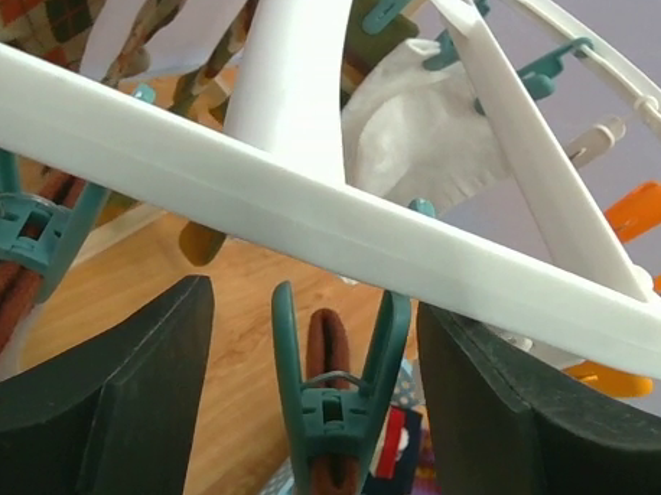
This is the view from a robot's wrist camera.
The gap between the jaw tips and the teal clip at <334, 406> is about 2.8 cm.
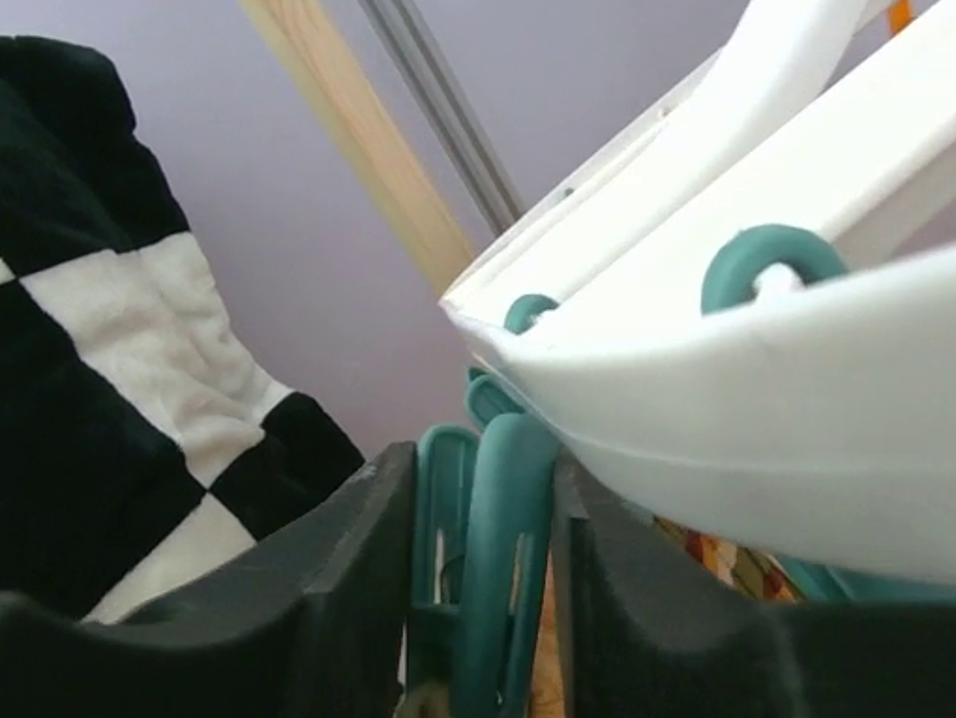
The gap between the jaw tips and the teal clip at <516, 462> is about 1.4 cm.
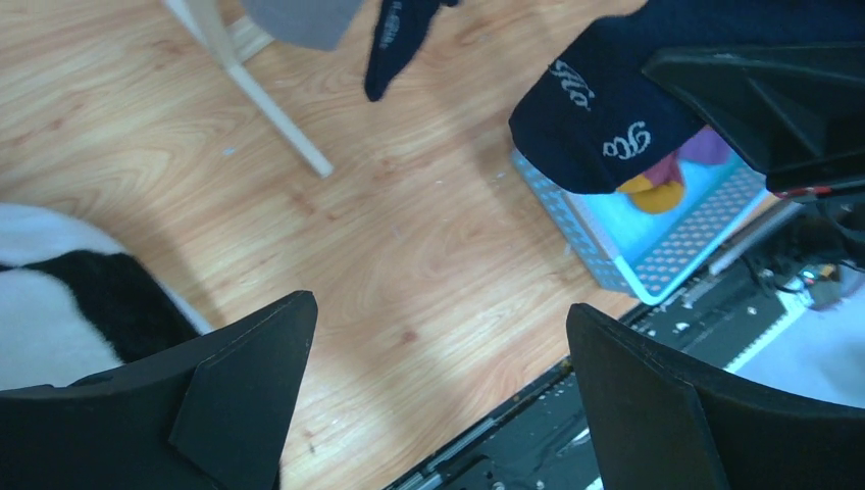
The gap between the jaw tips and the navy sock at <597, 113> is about 13.3 cm.
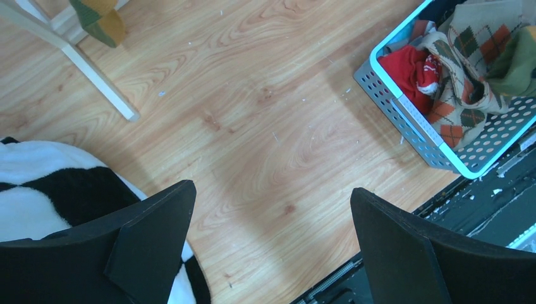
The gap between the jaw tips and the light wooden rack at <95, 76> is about 33.6 cm.
